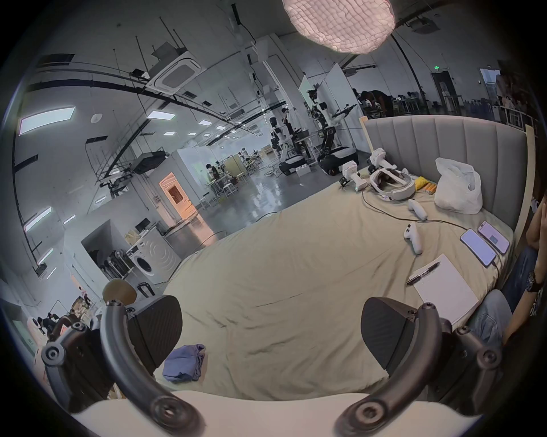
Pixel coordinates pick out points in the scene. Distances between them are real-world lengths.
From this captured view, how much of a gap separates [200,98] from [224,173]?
164.15 inches

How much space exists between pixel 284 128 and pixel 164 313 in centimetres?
453.3

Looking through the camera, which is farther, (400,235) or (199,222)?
(199,222)

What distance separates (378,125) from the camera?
0.79 meters

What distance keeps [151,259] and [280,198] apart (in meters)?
2.53

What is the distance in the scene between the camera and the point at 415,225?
433 mm

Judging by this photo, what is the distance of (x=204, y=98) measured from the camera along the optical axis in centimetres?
605.6

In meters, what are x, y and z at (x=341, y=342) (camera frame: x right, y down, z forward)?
(0.177, 0.324, 0.319)

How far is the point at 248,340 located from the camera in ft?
1.46

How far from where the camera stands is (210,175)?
6.84 m

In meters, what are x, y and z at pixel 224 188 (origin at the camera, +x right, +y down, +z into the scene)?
(-1.899, -1.194, 6.051)

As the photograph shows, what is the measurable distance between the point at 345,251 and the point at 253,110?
8.19 metres

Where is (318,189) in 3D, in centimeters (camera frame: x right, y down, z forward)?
(70.9, -46.5, 246.1)

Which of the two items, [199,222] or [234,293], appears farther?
[199,222]

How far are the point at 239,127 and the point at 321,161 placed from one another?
18.601 ft

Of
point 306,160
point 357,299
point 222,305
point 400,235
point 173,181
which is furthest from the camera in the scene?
point 173,181

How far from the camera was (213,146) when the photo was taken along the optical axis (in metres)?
6.87

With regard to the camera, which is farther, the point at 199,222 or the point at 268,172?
the point at 268,172

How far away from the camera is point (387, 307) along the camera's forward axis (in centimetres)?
6.3

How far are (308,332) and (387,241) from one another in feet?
1.39

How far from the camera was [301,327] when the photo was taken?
41.6 centimetres

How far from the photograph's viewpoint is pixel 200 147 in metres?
6.70

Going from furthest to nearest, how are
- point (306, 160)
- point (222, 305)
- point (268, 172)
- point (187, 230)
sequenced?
point (268, 172) > point (187, 230) > point (306, 160) > point (222, 305)
